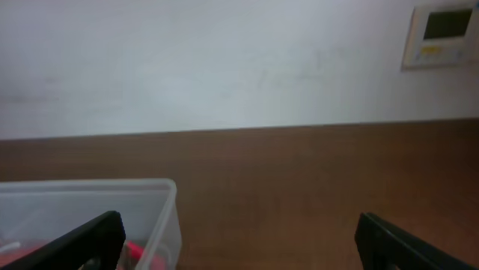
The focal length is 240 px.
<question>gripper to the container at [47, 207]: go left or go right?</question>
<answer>left</answer>
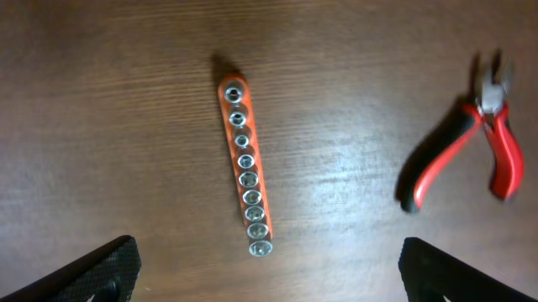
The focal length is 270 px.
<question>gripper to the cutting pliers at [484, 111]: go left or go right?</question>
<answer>right</answer>
